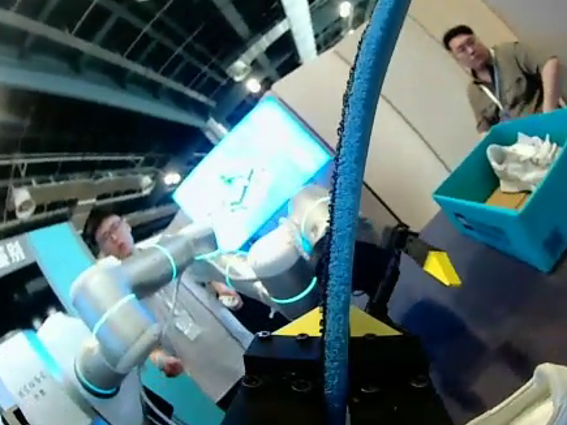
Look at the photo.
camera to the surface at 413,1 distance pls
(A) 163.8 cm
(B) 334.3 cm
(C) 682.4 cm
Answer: A
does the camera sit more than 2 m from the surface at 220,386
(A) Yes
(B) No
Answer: B
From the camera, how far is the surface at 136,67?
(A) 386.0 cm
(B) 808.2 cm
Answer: A
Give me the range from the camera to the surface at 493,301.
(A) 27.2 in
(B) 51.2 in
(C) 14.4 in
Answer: C
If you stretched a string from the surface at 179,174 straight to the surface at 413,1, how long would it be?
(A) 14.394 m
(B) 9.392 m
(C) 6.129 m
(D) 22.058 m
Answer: C
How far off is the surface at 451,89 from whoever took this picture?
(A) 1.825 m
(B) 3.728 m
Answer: A
